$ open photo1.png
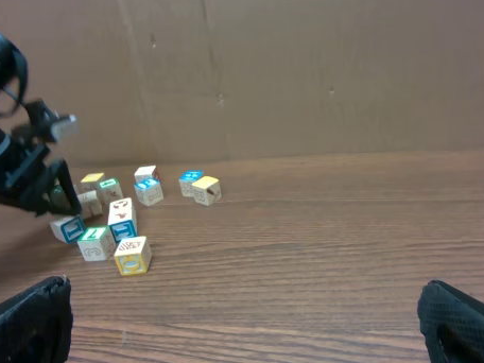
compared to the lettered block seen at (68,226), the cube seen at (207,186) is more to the right in this shot.
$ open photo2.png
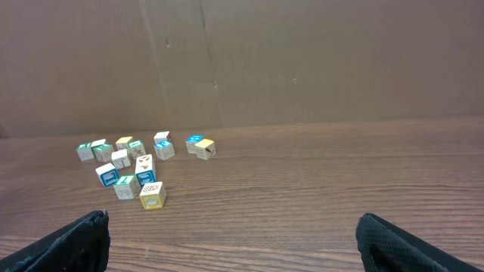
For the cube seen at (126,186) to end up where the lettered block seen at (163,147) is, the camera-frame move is 3 centimeters right, 6 centimeters up and 11 centimeters forward.
